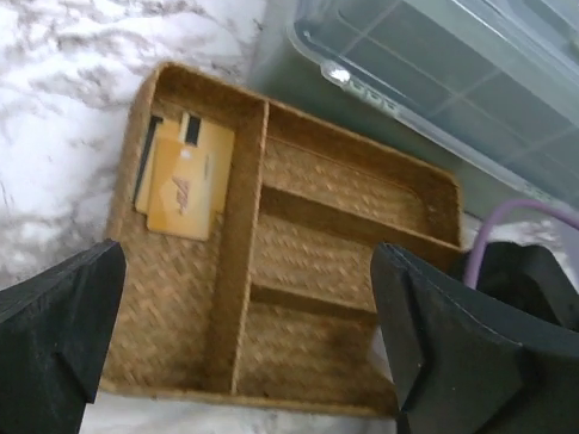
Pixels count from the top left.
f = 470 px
<question>As seen in the photo, which lies farther from the camera: the spot at pixel x=278, y=6 or the spot at pixel x=128, y=405?</question>
<answer>the spot at pixel x=278, y=6</answer>
<question>Where along the depth axis is the spot at pixel x=469, y=376, counting from the camera in centimeters?</question>
<answer>8.3 cm</answer>
<question>Report the depth value at the spot at pixel x=505, y=314. [centimeters]</question>
<answer>9.1 cm</answer>
<question>which one closer to camera, the spot at pixel x=73, y=278 or the spot at pixel x=31, y=1?</question>
<answer>the spot at pixel x=73, y=278</answer>
<question>What is the true 3D distance from the spot at pixel x=278, y=6 to the spot at pixel x=435, y=401 in centimeters?</question>
<answer>45.3 cm</answer>
<question>Depth estimate for the spot at pixel x=435, y=401, please. [centimeters]</question>
<answer>10.0 cm</answer>
